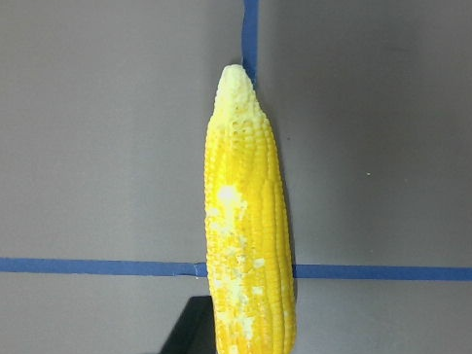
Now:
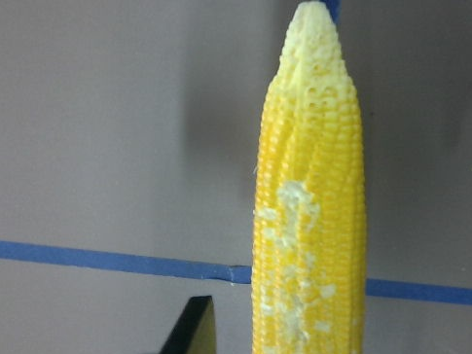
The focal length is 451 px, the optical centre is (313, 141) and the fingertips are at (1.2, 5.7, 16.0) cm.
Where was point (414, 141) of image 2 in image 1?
[321, 156]
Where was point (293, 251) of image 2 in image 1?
[231, 236]
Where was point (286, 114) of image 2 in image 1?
[219, 141]
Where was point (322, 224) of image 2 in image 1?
[250, 215]
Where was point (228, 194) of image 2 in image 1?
[188, 207]
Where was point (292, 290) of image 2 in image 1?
[233, 265]
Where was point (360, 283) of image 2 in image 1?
[285, 258]
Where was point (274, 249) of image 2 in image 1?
[219, 237]
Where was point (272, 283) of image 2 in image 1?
[219, 262]
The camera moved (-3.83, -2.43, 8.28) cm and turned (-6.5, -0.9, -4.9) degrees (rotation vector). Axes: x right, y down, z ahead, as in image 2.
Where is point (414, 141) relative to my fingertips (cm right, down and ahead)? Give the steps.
Match in image 1: (321, 156)
Lens distortion: small
With the camera's turn undone = (321, 156) rotated by (6.5, 0.9, 4.9) degrees = (329, 106)
Disparity in x = 329 − 414 = -85 px
Pixels from centre = 329 − 313 = 16 px
Depth = (focal length × move right − pixels from centre × move ahead) / disparity = (451 × (-3.83) − 16 × 8.28) / (-85) = (-1727.33 − 132.48) / (-85) = -1859.81 / (-85) = 21.9 cm
Right of the camera = (x − centre x) × depth / focal length = (414 − 313) × 21.9 / 451 = 4.9 cm
Down from the camera = (y − centre y) × depth / focal length = (141 − 141) × 21.9 / 451 = 0.0 cm
From the fingertips = (right, down, depth) − fingertips = (4.9, 0.0, 21.9) − (1.2, 5.7, 16.0) = (3.7, -5.7, 5.9) cm
Between the fingers? no
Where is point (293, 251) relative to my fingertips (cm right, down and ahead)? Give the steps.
Match in image 1: (231, 236)
Lens distortion: small
With the camera's turn undone = (231, 236) rotated by (6.5, 0.9, 4.9) degrees = (234, 177)
Disparity in y = 177 − 251 = -74 px
Pixels from centre = 177 − 141 = 36 px
Depth = (focal length × move down − pixels from centre × move ahead) / disparity = (451 × (-2.43) − 36 × 8.28) / (-74) = (-1095.93 − 298.08) / (-74) = -1394.01 / (-74) = 18.8 cm
Right of the camera = (x − centre x) × depth / focal length = (293 − 313) × 18.8 / 451 = -0.8 cm
Down from the camera = (y − centre y) × depth / focal length = (251 − 141) × 18.8 / 451 = 4.6 cm
From the fingertips = (right, down, depth) − fingertips = (-0.8, 4.6, 18.8) − (1.2, 5.7, 16.0) = (-2.0, -1.1, 2.8) cm
Between the fingers? no
